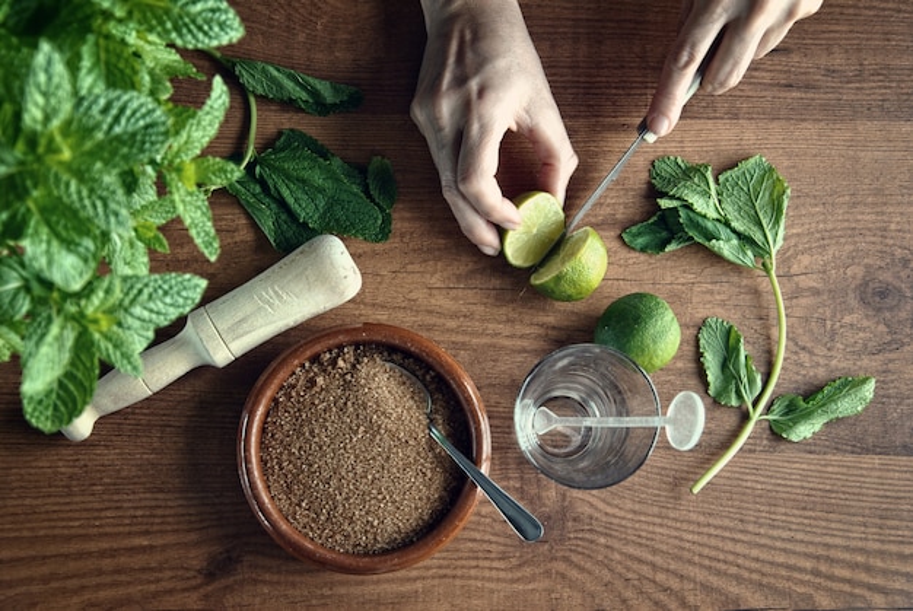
How wide does the ceramic bowl at (255, 458) measure, in inches?
5.5 in

How far is the metal spoon at (477, 476) from the bunch of fresh mint at (756, 247), in inches?
8.6 in

6.9 in wide hole, the glass tumbler at (585, 398) pass or not
Yes

Need depth of the glass tumbler at (585, 398) from the camera. (in inches)
31.1 in

